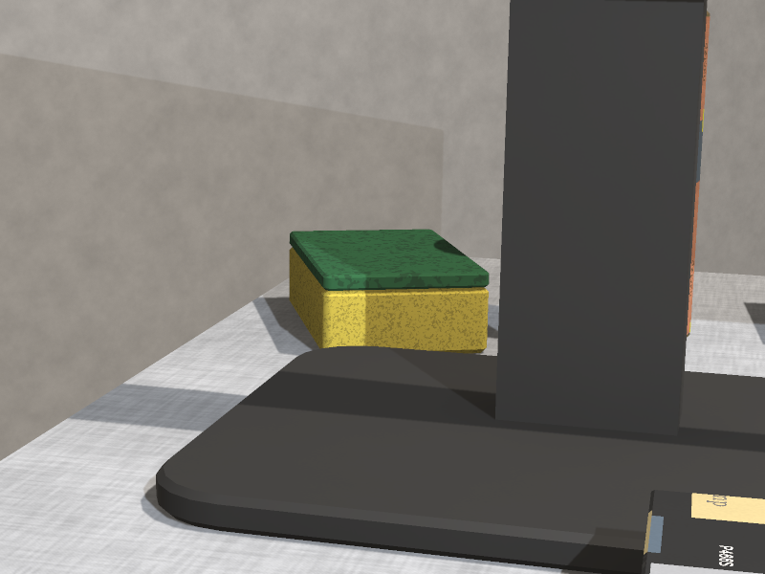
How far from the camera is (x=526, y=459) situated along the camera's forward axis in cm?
42.7

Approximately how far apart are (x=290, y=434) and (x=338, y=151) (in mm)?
2776

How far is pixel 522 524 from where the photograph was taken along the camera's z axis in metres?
0.376

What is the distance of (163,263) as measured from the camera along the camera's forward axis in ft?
9.972

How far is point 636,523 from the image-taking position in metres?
0.379

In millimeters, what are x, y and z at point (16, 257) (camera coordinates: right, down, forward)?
(-696, -55, 2879)

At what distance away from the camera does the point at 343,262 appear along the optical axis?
1.938 ft

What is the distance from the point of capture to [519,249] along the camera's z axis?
0.452 metres

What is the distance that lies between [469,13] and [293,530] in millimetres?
3002

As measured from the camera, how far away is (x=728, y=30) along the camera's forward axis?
12.165ft

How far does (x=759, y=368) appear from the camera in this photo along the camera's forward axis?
0.570 meters

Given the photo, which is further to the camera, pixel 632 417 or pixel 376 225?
pixel 376 225

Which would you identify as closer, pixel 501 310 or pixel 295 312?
pixel 501 310

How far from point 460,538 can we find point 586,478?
5.1cm

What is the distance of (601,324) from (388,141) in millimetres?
2830

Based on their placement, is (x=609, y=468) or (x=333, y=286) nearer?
(x=609, y=468)

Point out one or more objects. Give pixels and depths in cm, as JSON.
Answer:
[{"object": "sponge", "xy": [388, 290], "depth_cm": 57.2}]

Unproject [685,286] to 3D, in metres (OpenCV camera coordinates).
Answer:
(0.088, 0.000, 0.442)
